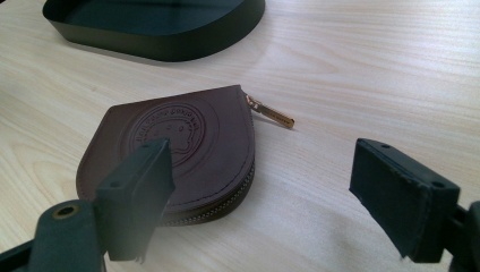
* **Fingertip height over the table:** 1.7 inches
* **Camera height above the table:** 5.5 inches
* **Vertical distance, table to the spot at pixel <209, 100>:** 1.0 inches
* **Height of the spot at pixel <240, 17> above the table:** 0.7 inches
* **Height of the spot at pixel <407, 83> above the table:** 0.0 inches
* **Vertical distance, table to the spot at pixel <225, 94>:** 0.9 inches
